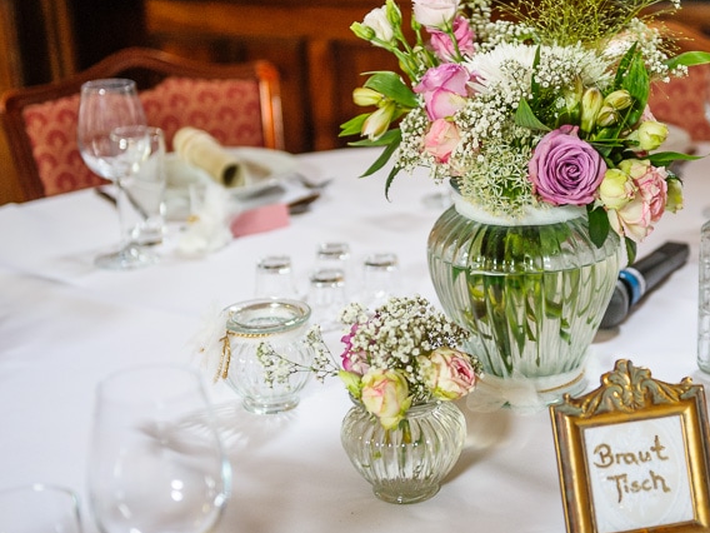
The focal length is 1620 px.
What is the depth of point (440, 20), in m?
1.426
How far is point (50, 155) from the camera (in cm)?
232.5
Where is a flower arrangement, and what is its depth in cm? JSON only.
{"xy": [404, 358], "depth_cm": 126.7}
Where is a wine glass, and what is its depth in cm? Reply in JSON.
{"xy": [114, 154], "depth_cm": 188.1}
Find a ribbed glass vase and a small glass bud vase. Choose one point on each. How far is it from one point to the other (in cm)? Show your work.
Ribbed glass vase: at (523, 293), depth ≈ 140.5 cm
Small glass bud vase: at (405, 449), depth ≈ 128.5 cm
Offset across the image ≈ 15.4 cm
Depth offset = 140.5 − 128.5 = 12.0 cm
Distance = √(offset across the image² + depth offset²) = √(15.4² + 12.0²) = 19.5 cm
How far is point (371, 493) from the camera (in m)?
1.325
